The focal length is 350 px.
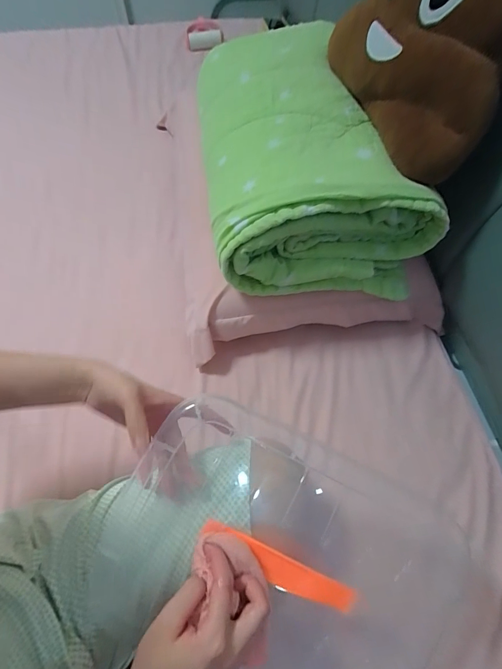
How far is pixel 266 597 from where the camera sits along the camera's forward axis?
335 millimetres

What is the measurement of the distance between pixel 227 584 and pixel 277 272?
37.0cm

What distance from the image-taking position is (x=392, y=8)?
44.3 cm

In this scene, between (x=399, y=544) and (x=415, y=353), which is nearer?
(x=399, y=544)

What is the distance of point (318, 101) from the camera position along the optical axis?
52.4 centimetres

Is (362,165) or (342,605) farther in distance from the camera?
(362,165)

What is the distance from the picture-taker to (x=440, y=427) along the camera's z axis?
52.3 cm

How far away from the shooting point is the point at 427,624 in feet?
1.263

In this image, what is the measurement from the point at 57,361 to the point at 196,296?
0.832 ft

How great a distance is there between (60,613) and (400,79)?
69.0 cm

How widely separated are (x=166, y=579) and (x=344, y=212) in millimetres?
447

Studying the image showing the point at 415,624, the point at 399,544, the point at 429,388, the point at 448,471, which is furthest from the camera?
the point at 429,388

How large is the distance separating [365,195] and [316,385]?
28.3 cm

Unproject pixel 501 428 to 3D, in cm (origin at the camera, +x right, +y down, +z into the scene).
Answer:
(38.2, 14.4, 53.3)

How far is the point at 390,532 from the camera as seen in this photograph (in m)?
0.446

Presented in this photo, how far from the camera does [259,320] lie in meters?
0.546

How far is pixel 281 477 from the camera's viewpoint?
35.8 cm

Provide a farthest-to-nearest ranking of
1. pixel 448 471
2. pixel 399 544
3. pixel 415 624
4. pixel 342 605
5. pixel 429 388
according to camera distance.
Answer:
pixel 429 388
pixel 448 471
pixel 399 544
pixel 415 624
pixel 342 605

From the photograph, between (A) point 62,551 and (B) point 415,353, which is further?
(B) point 415,353

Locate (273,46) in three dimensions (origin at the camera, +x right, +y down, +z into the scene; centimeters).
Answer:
(3.9, -50.3, 61.2)

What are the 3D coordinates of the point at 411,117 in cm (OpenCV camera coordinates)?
(19.5, -26.5, 42.7)

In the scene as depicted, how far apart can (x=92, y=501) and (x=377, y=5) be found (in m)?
0.728

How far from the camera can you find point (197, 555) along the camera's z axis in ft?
1.106
